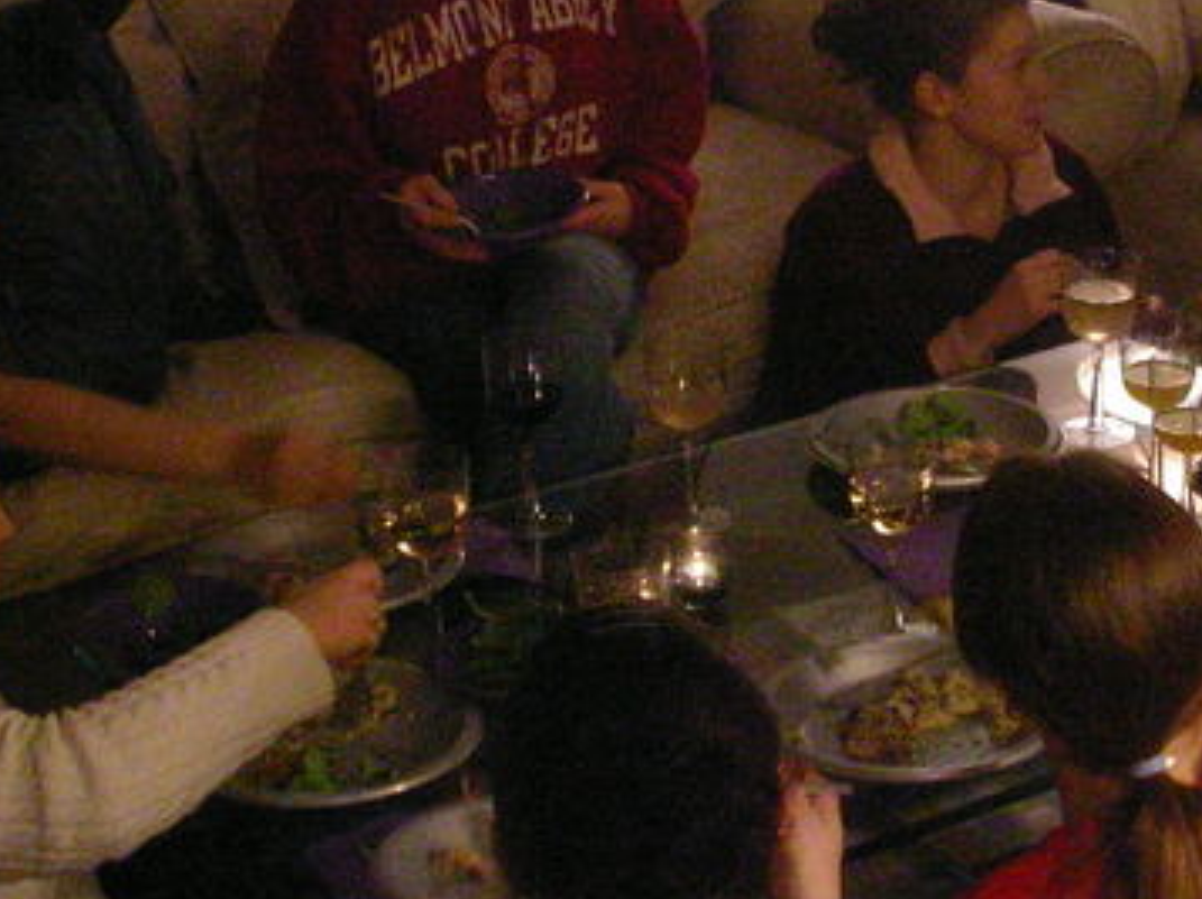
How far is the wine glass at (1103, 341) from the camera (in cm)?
309.6
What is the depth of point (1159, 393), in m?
2.879
